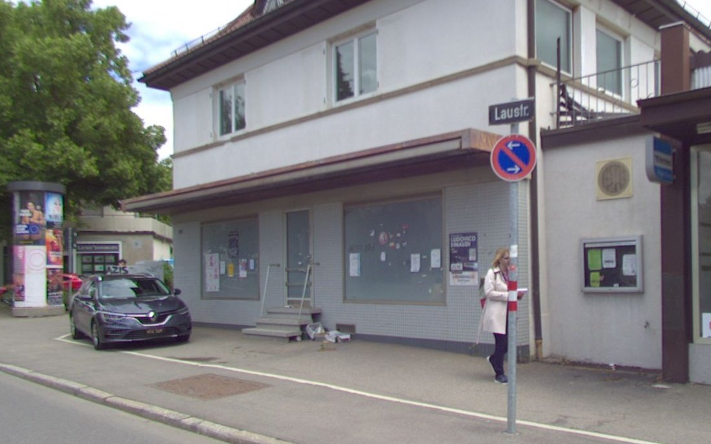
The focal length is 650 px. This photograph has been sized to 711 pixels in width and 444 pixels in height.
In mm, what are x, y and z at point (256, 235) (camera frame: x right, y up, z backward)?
(-2170, -315, -14878)

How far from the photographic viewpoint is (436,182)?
1083 cm

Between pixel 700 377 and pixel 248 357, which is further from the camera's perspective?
pixel 248 357

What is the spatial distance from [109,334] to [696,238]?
10.5m

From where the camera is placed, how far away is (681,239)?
7794mm

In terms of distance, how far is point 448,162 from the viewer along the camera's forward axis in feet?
32.3

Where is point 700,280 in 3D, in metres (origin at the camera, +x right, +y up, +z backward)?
(4.28, -0.69, -7.65)

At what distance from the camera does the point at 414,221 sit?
11323 millimetres

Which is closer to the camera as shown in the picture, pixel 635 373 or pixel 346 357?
pixel 635 373

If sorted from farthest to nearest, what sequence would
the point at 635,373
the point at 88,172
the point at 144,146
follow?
1. the point at 144,146
2. the point at 88,172
3. the point at 635,373

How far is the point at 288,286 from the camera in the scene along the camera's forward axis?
14.0 meters

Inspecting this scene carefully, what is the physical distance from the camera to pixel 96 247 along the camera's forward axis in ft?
127

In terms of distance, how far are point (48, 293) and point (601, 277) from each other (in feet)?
59.6

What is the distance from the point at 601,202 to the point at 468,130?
94.5 inches

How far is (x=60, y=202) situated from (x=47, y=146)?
2893mm

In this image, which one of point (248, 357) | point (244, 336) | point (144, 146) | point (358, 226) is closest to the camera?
point (248, 357)

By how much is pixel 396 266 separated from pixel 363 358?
6.21ft

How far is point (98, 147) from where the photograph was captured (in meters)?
25.5

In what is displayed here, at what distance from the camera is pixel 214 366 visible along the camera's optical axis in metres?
10.2

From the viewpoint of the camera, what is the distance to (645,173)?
29.6 feet

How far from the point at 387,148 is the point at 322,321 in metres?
3.63

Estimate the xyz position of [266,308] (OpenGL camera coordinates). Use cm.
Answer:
(-191, -187, -1449)

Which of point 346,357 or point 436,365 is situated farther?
point 346,357
